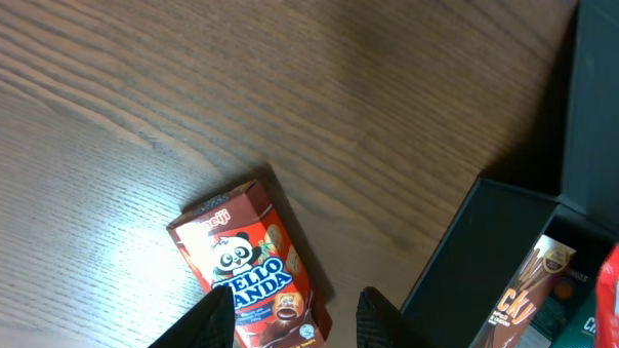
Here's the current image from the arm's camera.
Q1. Which way does the lid at (590, 170) travel if it's shoved outward, away from the photo's middle, right or left?
A1. right

Q2. Suppose the picture is rotated 270 degrees counterclockwise. Is the lid at (590, 170) then in the top or bottom half?
A2. bottom

